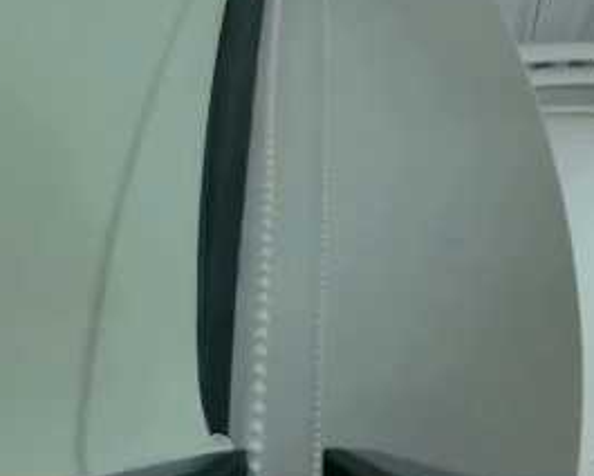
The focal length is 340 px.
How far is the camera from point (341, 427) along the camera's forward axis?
19.6cm

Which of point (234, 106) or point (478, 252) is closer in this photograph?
point (478, 252)

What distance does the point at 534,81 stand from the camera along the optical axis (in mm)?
1578

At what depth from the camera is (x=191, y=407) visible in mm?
199

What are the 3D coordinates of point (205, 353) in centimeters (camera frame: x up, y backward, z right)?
(-7.6, -21.0, -6.1)

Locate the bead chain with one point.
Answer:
(258, 394)

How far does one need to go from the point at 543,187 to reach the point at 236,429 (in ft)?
0.886

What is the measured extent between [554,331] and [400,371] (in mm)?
98

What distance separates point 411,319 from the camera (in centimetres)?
20.4

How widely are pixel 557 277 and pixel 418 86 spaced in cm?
17.4

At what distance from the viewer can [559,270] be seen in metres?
0.178

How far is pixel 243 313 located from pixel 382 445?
13.4cm

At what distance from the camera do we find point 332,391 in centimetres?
20.7

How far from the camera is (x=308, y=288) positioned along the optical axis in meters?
0.238

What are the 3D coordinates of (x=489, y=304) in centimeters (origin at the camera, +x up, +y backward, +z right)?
(-3.8, -18.9, 11.8)

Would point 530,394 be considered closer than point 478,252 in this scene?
Yes

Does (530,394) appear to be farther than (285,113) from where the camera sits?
No

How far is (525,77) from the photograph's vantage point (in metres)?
0.225
